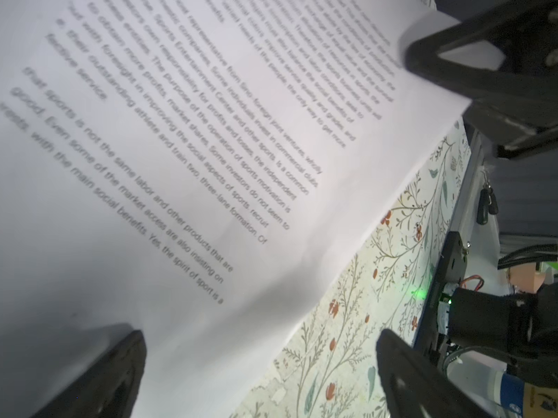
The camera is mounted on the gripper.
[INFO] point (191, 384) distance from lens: 10.7 cm
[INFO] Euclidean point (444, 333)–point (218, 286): 30.1 cm
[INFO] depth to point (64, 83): 7.5 cm
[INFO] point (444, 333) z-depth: 28.9 cm
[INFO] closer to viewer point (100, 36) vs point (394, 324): point (100, 36)
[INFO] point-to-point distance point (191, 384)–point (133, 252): 6.6 cm
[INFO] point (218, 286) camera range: 11.0 cm
